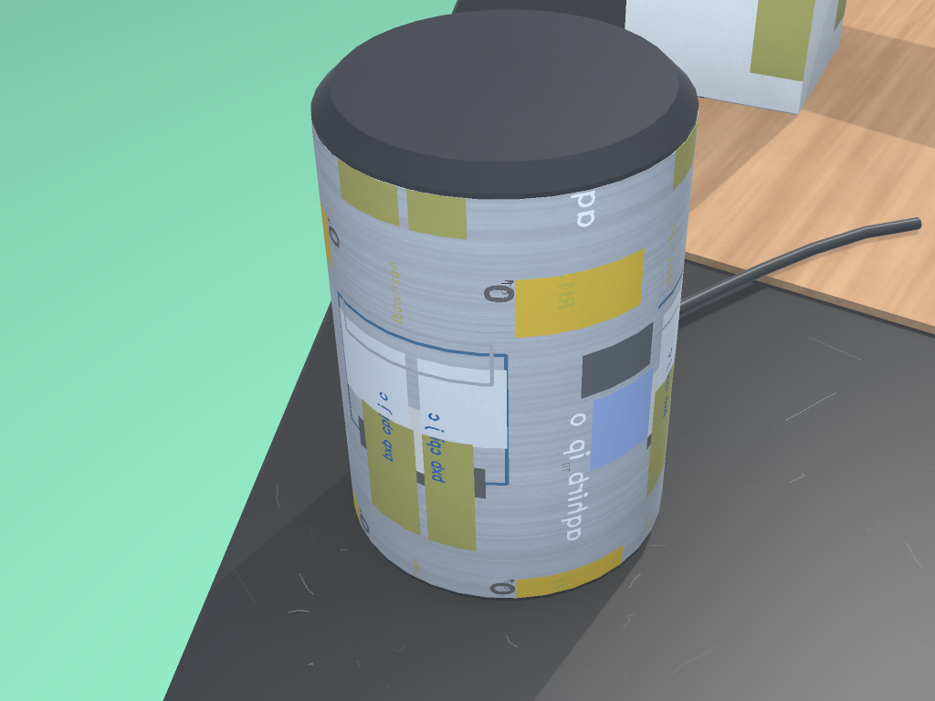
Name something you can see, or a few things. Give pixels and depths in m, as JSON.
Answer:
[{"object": "can", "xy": [506, 291], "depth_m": 0.221}]

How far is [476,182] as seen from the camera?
0.689ft

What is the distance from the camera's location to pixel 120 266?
1.485m

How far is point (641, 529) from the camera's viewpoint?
27.9 centimetres

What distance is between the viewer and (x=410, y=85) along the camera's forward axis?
234mm

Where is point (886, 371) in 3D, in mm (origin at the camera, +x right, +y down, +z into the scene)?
(114, 6, 338)

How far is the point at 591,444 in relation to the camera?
0.816ft

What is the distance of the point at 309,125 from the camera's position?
1762 millimetres

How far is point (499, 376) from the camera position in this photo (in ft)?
0.765

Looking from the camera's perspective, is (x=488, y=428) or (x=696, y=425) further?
(x=696, y=425)

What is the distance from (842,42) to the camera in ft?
1.644

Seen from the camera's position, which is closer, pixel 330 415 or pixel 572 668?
pixel 572 668

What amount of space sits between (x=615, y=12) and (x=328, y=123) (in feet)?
1.116

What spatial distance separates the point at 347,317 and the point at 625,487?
69 mm

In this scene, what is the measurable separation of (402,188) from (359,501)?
9.5 cm

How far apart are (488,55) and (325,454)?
0.118 m

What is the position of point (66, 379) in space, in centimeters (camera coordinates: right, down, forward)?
(-42.4, 3.0, 131.4)
